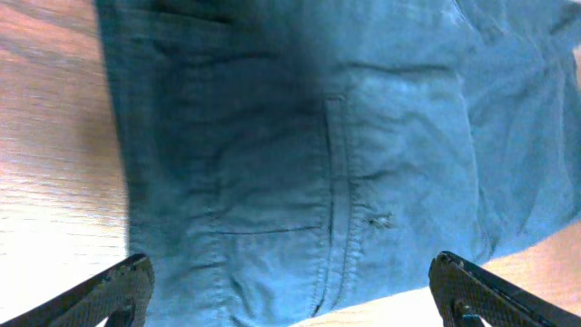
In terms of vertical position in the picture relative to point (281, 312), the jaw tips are further up.
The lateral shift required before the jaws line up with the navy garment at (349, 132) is 41 millimetres right.
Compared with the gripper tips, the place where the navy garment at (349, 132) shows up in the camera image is higher.
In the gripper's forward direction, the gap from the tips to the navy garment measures 125 millimetres.
